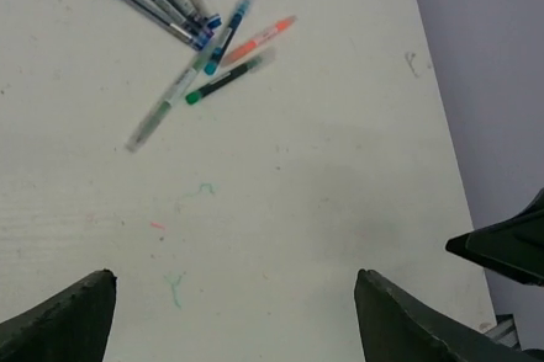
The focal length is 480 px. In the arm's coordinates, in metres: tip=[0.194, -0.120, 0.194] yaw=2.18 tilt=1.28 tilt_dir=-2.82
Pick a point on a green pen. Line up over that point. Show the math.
Green pen: pixel (264, 58)
Going straight down, the gripper lands at: (23, 313)
Error right in the picture ~ 0.199 m
Error up in the picture ~ 0.272 m
Picture right, in the arm's axes = (cos(yaw), sin(yaw)) = (cos(2.18), sin(2.18)) = (-0.572, 0.820)
Picture up, in the arm's axes = (-sin(yaw), cos(yaw)) = (-0.820, -0.572)
Move = error right * picture right + error up * picture up = 0.199 * (-0.572, 0.820) + 0.272 * (-0.820, -0.572) = (-0.337, 0.008) m
New position = tip + move = (0.194, -0.120) + (-0.337, 0.008) = (-0.143, -0.112) m
Length of the move = sqrt((-0.337)**2 + 0.008**2) = 0.337 m
Lined up to begin with (within 0.02 m)? 0.337 >= 0.02, so no
